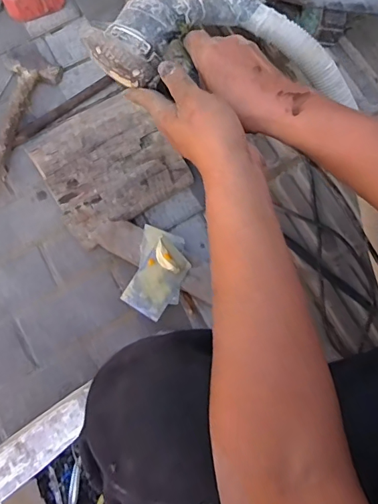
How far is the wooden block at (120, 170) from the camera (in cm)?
84.9
